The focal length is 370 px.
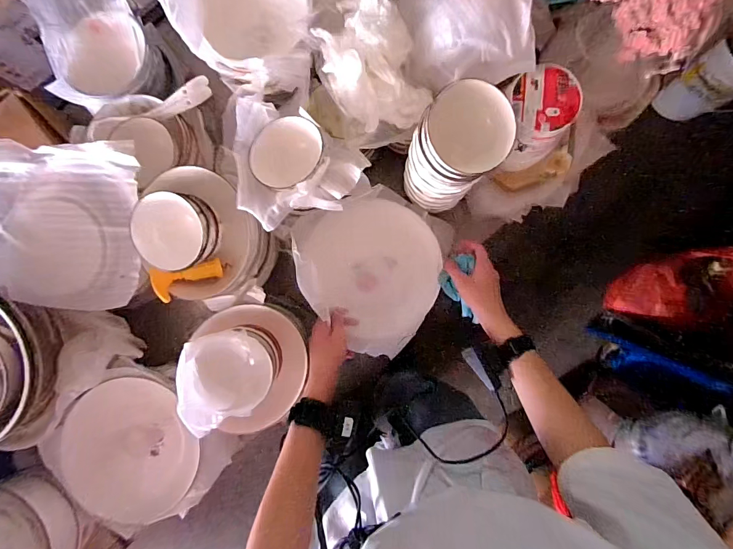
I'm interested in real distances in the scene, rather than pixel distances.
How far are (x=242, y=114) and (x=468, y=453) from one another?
2.028 ft

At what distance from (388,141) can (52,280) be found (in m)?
0.619

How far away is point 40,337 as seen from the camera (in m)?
0.630

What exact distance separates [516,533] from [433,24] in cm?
65.8

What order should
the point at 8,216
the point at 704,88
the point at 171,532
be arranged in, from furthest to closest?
the point at 171,532, the point at 704,88, the point at 8,216

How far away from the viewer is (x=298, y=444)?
1.605 ft

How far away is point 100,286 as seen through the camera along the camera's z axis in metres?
0.617

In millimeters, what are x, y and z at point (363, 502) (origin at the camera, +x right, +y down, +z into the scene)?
(-6, 380, 611)

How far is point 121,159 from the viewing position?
58.1 centimetres

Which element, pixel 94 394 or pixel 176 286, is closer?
pixel 176 286

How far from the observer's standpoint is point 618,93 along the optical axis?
27.48 inches

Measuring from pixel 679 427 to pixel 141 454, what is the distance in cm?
125.3

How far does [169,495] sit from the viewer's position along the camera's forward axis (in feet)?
2.215

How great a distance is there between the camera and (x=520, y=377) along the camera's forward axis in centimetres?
50.9

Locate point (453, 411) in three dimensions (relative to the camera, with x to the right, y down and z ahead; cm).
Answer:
(17.6, 27.6, 74.0)

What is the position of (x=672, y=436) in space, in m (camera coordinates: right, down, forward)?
(0.767, 0.406, 0.919)

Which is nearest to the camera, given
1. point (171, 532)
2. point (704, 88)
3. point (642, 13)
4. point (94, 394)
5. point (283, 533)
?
point (283, 533)

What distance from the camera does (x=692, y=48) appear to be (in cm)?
55.6

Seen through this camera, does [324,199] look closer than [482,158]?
No

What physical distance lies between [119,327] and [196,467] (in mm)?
295

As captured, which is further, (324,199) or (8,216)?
(8,216)

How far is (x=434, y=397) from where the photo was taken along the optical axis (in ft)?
2.497

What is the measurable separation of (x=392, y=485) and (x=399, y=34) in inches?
27.68
